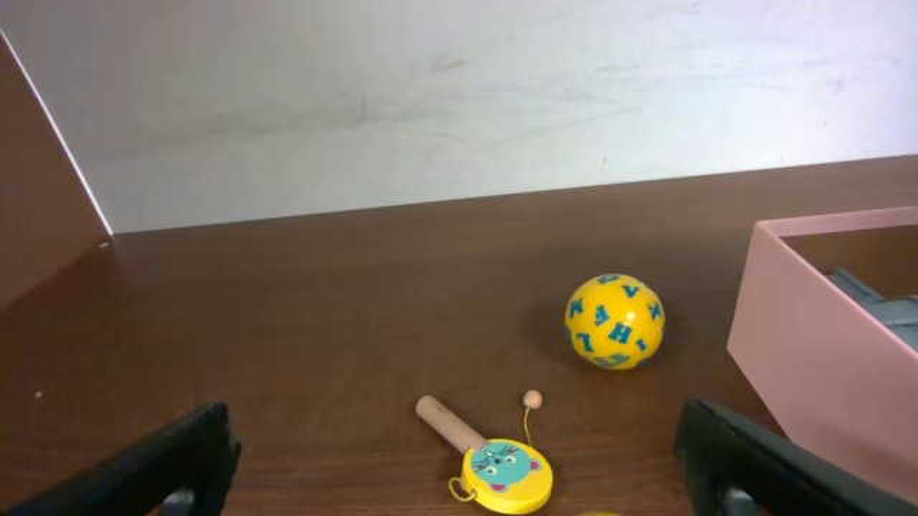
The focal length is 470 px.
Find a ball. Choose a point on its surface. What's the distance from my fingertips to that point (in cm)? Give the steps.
Where the fingertips would meet: at (457, 423), depth: about 9.5 cm
Ball: at (614, 321), depth: about 31.4 cm
Forward = object depth - fingertip depth = 31.4 - 9.5 = 21.9 cm
Right of the fingertips: about 10.4 cm
Down from the fingertips: about 0.9 cm
Total distance = sqrt(forward^2 + right^2 + down^2) = sqrt(21.9^2 + 10.4^2 + 0.9^2) = 24.3 cm
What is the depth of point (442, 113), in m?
0.594
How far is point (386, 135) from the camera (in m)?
0.609
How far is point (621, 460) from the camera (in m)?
0.275
